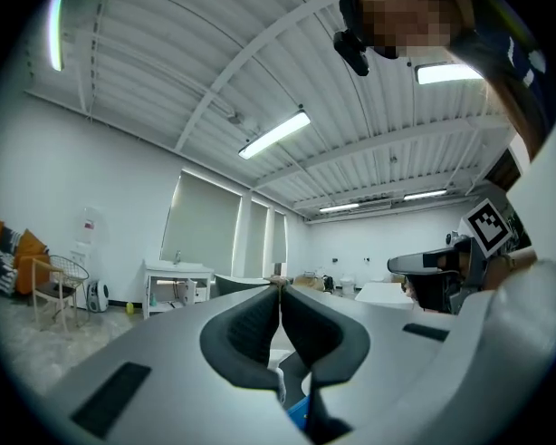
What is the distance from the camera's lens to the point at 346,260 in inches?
195.31

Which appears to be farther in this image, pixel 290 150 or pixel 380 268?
pixel 380 268

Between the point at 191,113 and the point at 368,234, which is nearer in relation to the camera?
the point at 191,113

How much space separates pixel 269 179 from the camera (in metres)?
3.345

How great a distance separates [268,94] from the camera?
4.647 ft

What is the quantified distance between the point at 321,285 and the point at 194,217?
341.5cm

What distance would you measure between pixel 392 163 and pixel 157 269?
15.844ft

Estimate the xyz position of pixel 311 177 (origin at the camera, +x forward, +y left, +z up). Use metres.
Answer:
(2.997, -0.755, 1.038)

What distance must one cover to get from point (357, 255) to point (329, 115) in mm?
4794

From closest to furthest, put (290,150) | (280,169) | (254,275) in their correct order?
1. (290,150)
2. (280,169)
3. (254,275)

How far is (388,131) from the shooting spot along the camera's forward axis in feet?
5.534

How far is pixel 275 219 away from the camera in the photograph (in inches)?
192.39

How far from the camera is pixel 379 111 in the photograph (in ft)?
4.512

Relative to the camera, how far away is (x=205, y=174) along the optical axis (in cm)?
294.1

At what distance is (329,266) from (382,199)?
3.245 meters

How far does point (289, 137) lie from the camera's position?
2.164 meters

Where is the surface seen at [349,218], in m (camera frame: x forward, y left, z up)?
(4.994, -2.811, 0.132)

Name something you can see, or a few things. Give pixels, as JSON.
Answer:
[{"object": "blue squeegee", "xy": [299, 413]}]
